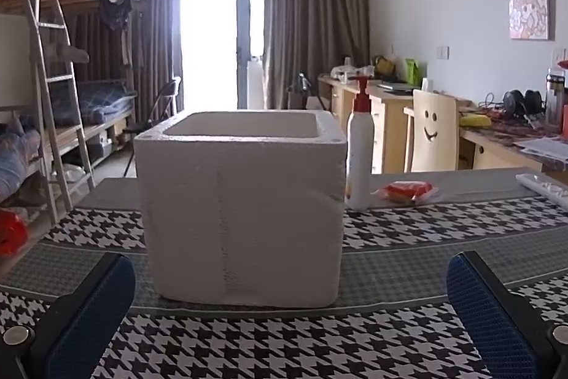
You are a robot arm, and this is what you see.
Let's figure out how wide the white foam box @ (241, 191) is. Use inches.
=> Around 6.9 inches across.
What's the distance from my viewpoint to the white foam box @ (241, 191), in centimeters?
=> Roughly 30.6 centimeters.
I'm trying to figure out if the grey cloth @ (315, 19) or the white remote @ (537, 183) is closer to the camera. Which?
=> That's the white remote.
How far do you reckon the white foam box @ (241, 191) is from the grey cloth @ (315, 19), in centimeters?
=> Best guess: 383.4 centimeters.
